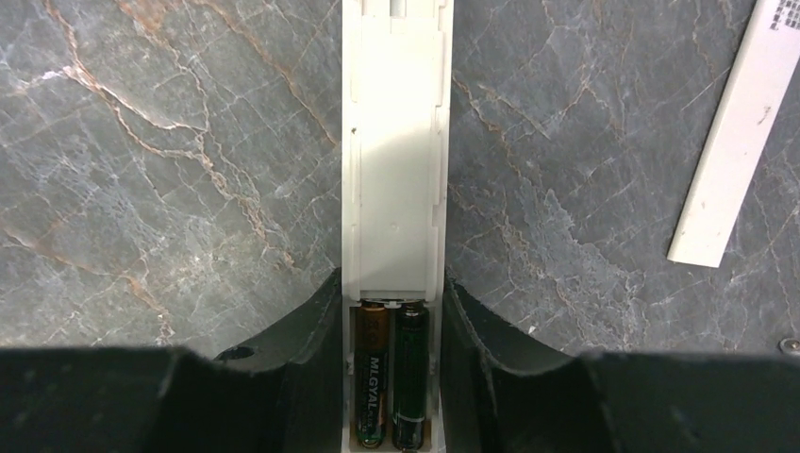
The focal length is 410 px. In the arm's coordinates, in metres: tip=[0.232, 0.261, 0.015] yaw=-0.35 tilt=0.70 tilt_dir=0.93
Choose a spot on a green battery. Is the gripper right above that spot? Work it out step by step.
Green battery: pixel (409, 395)
Where the gripper would land: (393, 273)
Error right in the picture ~ -0.006 m, after correcting for the viewing angle (in raw pixels, the point is right of the landing spot)
Error up in the picture ~ -0.019 m
Picture right, in the arm's axes = (cos(yaw), sin(yaw)) = (cos(-0.35), sin(-0.35)) = (0.939, -0.343)
Picture up, in the arm's axes = (-sin(yaw), cos(yaw)) = (0.343, 0.939)
Move = error right * picture right + error up * picture up = -0.006 * (0.939, -0.343) + (-0.019) * (0.343, 0.939) = (-0.012, -0.016) m
Goal = tip + move = (0.232, 0.261) + (-0.012, -0.016) = (0.220, 0.245) m
Length of the move = sqrt((-0.012)**2 + (-0.016)**2) = 0.02000 m
Lined up (within 0.02 m)? 0.02000 >= 0.02, so no
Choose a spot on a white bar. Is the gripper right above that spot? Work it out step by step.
White bar: pixel (768, 57)
Where the gripper would land: (393, 273)
Error right in the picture ~ 0.157 m
Error up in the picture ~ 0.082 m
Picture right, in the arm's axes = (cos(yaw), sin(yaw)) = (cos(-0.35), sin(-0.35)) = (0.939, -0.343)
Picture up, in the arm's axes = (-sin(yaw), cos(yaw)) = (0.343, 0.939)
Move = error right * picture right + error up * picture up = 0.157 * (0.939, -0.343) + 0.082 * (0.343, 0.939) = (0.176, 0.023) m
Goal = tip + move = (0.232, 0.261) + (0.176, 0.023) = (0.408, 0.284) m
Length of the move = sqrt(0.176**2 + 0.023**2) = 0.177 m
Lined up (within 0.02 m)? 0.177 >= 0.02, so no
